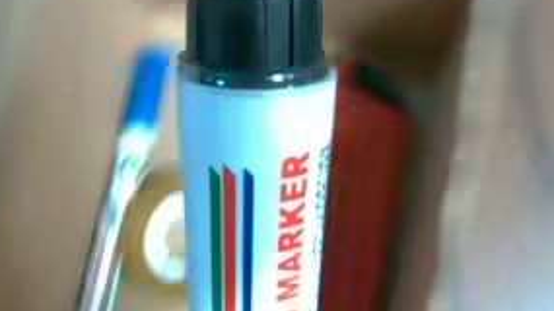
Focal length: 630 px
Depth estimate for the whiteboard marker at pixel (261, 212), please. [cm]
The whiteboard marker at pixel (261, 212) has a depth from the camera of 6.3 cm.
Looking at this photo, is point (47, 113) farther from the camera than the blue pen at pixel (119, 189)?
no
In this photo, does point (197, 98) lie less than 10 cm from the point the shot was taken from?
yes
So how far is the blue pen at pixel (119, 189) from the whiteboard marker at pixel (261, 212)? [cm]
From the blue pen at pixel (119, 189) to the whiteboard marker at pixel (261, 212) it is 22.4 cm.
